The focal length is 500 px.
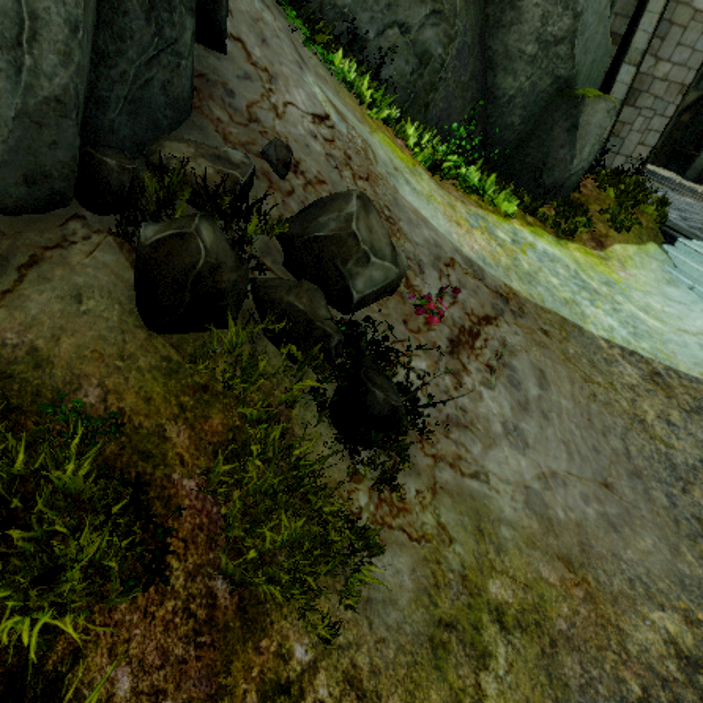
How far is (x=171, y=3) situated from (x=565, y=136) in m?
9.20

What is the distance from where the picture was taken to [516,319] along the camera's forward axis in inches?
261

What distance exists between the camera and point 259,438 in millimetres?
3211

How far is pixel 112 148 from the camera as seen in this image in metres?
3.76

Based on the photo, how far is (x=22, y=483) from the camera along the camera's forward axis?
2.39 m

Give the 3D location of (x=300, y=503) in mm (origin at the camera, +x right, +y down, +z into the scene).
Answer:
(-357, 1023, 3360)

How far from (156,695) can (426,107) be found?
9.46 meters

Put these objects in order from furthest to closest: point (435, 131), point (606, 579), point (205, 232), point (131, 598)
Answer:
point (435, 131) > point (606, 579) > point (205, 232) > point (131, 598)

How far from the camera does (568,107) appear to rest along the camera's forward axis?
10.7 metres

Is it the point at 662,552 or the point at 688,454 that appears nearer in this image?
the point at 662,552

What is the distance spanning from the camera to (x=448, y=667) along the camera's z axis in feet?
10.8

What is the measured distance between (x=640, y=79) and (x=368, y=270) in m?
15.2

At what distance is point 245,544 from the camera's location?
2744 millimetres

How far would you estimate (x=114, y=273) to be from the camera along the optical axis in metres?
3.50

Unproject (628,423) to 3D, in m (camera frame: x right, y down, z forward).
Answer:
(3.34, 0.88, 6.40)

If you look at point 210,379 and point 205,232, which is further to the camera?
point 210,379

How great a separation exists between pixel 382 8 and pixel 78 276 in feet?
25.7

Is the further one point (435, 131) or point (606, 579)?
point (435, 131)

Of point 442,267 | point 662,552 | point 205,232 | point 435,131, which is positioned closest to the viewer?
point 205,232

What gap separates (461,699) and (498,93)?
35.0 feet

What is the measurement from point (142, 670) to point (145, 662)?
0.03 meters

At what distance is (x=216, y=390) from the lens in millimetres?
3461

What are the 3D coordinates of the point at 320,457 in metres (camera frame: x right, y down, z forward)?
(-0.22, 0.71, 3.36)
